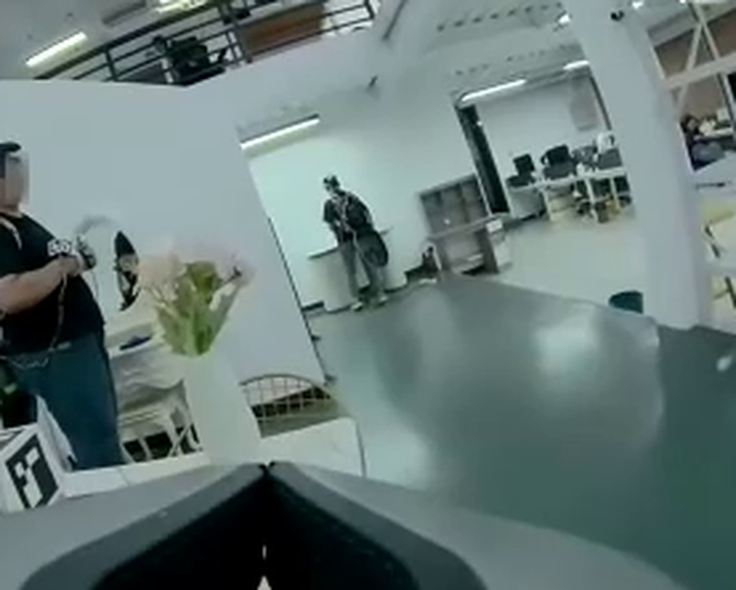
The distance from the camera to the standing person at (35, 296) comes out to 1.1 m.
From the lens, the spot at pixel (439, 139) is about 5.1 m away.
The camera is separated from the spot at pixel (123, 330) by 2.0 m.
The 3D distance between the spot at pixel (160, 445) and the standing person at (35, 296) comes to 1.5 m.
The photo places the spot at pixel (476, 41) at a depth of 3.9 m.
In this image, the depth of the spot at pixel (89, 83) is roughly 1.9 m.
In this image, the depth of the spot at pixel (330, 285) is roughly 4.8 m.
